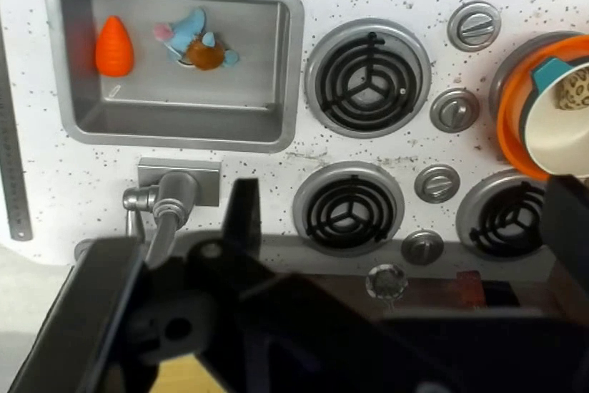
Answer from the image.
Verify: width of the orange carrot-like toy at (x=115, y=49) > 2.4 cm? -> yes
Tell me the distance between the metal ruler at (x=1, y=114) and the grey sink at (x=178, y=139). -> 20.3 cm
